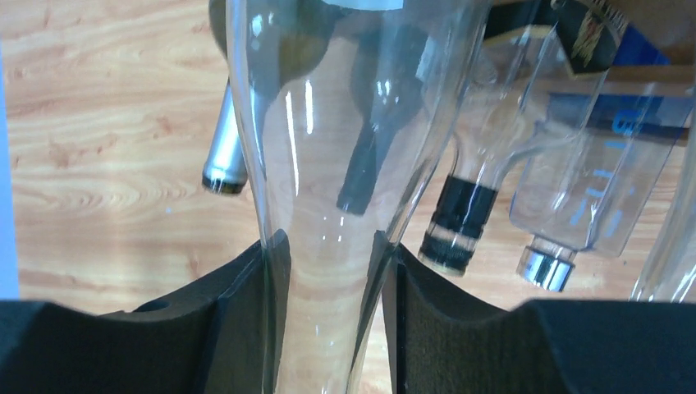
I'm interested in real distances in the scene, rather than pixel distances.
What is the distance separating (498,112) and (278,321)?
0.450ft

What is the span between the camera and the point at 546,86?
0.159 meters

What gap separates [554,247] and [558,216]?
2.2cm

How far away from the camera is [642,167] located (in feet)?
0.746

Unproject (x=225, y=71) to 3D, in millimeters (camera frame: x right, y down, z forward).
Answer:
(-138, -144, 408)

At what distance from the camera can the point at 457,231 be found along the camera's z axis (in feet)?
0.626

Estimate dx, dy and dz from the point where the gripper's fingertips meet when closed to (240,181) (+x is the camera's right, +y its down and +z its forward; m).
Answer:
(-0.063, -0.028, 0.082)

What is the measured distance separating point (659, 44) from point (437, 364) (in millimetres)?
176

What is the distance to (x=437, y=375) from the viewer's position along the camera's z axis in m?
0.061

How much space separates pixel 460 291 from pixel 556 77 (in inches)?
4.99

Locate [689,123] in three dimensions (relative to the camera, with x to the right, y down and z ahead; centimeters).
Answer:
(21.9, -4.5, 22.2)

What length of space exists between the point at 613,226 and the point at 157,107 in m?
0.479

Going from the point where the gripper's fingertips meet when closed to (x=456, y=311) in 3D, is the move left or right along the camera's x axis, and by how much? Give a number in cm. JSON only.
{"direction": "right", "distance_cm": 2.8}

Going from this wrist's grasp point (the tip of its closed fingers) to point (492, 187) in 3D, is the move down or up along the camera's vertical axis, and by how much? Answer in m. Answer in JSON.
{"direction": "up", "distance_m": 0.024}

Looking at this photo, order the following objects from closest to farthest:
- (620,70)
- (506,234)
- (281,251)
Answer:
(281,251) → (620,70) → (506,234)

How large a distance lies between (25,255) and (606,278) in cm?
74.1

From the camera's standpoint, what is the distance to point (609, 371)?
30 millimetres

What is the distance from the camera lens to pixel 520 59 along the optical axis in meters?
0.156

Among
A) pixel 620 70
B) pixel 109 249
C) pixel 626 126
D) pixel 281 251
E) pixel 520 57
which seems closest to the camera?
pixel 281 251

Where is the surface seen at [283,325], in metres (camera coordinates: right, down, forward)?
(-0.022, 0.048, 0.129)

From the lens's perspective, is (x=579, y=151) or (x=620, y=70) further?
(x=579, y=151)

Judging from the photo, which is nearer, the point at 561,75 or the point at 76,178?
the point at 561,75

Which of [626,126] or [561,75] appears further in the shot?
[626,126]

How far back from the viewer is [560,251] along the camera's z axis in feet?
0.796

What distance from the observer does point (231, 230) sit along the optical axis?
0.417 metres

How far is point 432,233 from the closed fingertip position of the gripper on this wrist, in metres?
0.074

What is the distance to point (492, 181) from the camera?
188 millimetres
